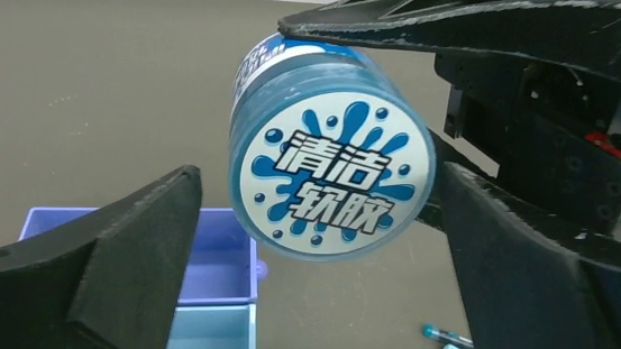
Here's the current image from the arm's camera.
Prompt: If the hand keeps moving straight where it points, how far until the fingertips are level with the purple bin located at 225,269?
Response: 6.4 cm

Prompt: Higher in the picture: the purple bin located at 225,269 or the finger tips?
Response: The finger tips

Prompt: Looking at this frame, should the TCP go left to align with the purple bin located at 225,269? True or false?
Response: True

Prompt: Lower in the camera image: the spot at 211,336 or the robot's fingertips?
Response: The spot at 211,336

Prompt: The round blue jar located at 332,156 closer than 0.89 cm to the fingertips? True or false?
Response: False

